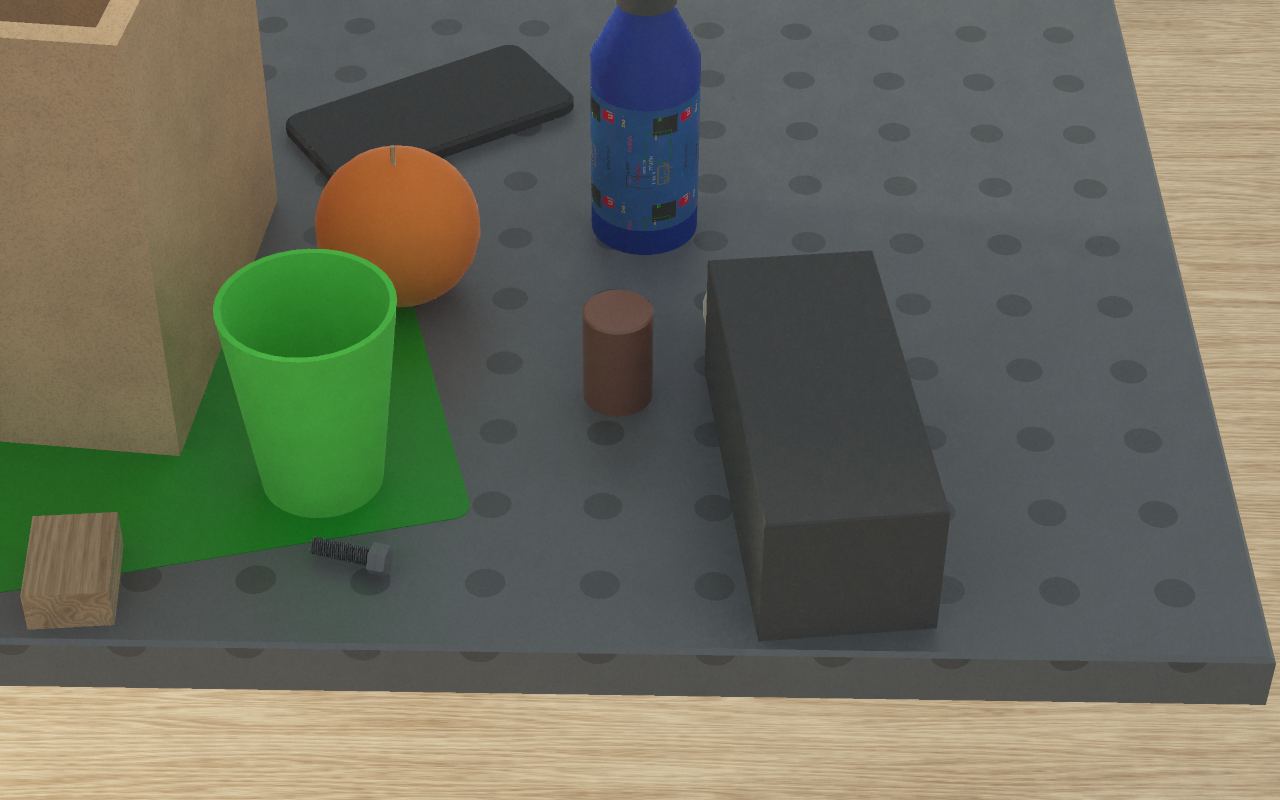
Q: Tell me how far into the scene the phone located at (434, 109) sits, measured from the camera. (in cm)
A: about 133.9 cm
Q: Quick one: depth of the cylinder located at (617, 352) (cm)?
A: about 113.5 cm
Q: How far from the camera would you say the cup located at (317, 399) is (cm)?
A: about 105.1 cm
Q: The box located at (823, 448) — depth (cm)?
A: about 104.3 cm
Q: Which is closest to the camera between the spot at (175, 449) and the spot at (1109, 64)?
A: the spot at (175, 449)
